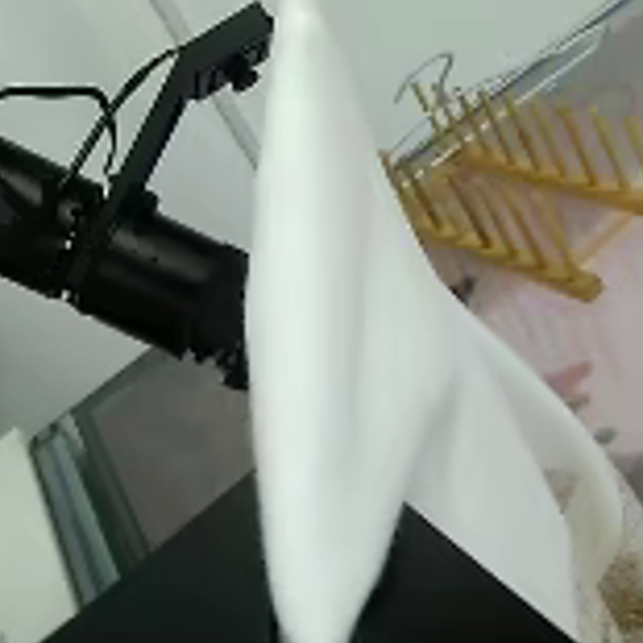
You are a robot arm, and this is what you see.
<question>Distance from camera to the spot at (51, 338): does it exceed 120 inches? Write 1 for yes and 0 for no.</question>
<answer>0</answer>
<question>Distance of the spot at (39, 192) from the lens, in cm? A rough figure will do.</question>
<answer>~54 centimetres.</answer>
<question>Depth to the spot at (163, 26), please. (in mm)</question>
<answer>~1091 millimetres.</answer>
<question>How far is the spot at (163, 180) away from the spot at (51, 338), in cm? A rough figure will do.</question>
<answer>~34 centimetres.</answer>
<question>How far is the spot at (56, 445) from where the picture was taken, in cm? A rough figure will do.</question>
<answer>~105 centimetres.</answer>
